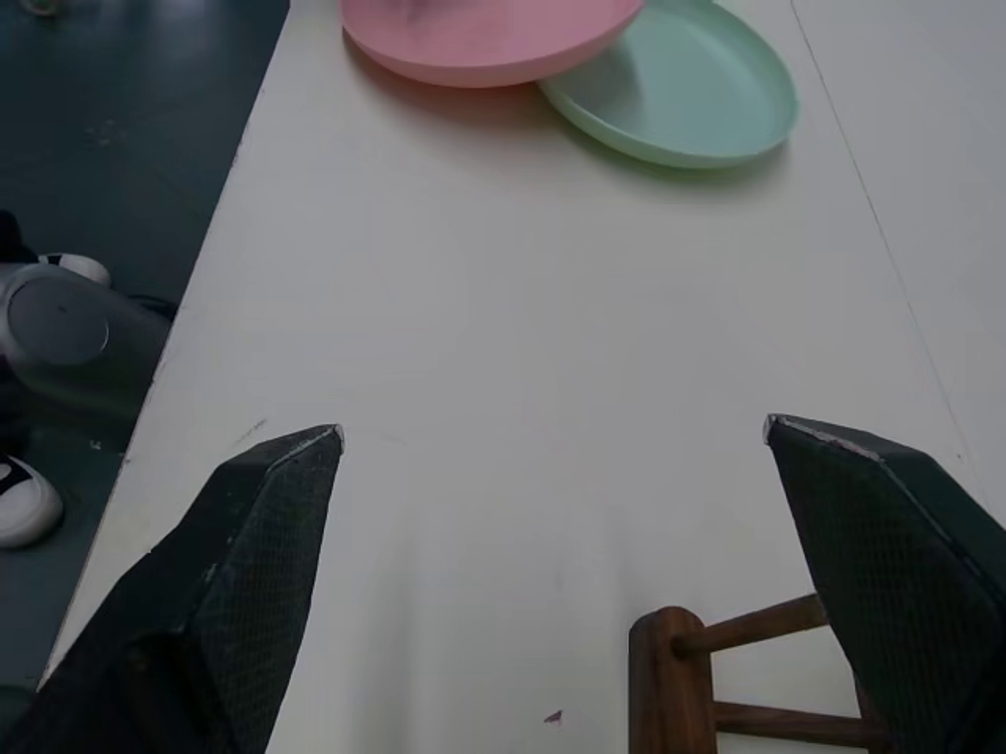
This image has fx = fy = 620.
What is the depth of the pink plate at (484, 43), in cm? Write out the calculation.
Physical size: about 12.3 cm
Opposite edges: (357, 43), (609, 43)
Size in the image = 609 - 357 = 252 px
Depth = focal length * physical size / size in the image = 620 * 12.3 / 252 = 30.3 cm
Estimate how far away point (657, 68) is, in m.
0.372
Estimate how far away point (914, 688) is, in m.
0.068
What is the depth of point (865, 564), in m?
0.076
